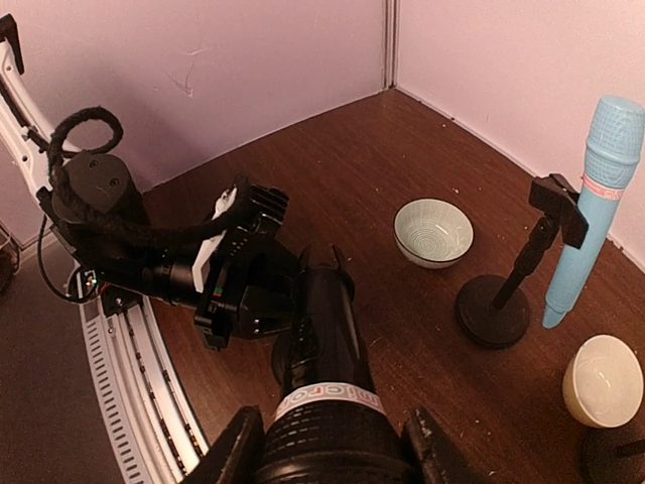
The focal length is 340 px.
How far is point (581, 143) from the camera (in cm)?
48.8
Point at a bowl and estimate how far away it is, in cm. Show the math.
Pixel: (433, 231)
Edge pixels: (395, 233), (473, 233)
Size in the image = 473 - 395 = 78 px
True size ≈ 10.8 cm
Distance from the camera = focal length · true size / size in the image = 340 · 10.8 / 78 = 47.1 cm
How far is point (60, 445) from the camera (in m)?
0.314
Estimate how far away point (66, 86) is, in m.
0.440
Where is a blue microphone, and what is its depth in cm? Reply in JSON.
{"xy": [615, 141], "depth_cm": 16.5}
